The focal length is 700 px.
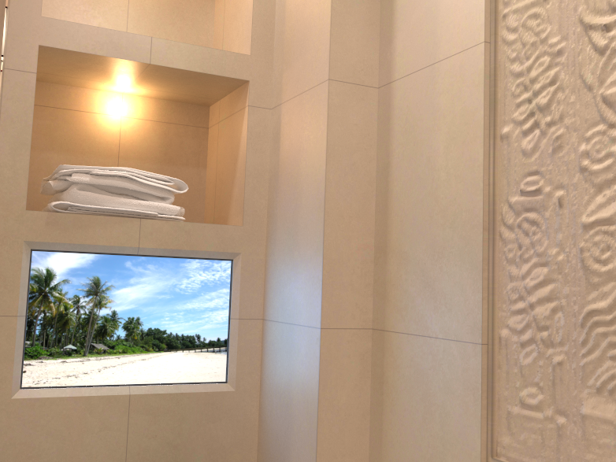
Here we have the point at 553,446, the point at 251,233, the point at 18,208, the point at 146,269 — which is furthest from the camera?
the point at 251,233

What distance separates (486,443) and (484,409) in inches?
2.7

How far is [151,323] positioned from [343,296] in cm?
56

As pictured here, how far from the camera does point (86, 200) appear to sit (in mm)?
1886

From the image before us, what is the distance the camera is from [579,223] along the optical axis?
4.15 ft

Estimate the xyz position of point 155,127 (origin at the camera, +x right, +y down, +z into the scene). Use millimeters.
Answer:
(-517, -350, 2351)

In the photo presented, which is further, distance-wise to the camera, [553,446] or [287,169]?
[287,169]

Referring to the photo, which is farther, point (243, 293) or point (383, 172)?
point (243, 293)

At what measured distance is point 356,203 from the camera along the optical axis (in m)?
1.82

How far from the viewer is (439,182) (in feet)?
5.25

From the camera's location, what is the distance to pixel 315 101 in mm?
1864

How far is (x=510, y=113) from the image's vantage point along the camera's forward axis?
1445mm

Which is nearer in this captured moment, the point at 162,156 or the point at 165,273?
the point at 165,273

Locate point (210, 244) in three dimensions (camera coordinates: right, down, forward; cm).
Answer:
(-28, 4, 203)

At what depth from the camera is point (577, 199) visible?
50.1 inches

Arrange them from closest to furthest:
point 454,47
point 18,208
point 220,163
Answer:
point 454,47 → point 18,208 → point 220,163

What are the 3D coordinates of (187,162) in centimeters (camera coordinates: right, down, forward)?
(-42, -24, 239)

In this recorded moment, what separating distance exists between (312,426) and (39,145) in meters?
1.22

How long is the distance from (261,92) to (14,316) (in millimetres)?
949

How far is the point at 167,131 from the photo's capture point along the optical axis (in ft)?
7.77

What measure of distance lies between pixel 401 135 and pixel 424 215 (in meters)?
0.23

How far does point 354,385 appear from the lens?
1.79m

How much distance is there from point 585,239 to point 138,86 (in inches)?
58.8
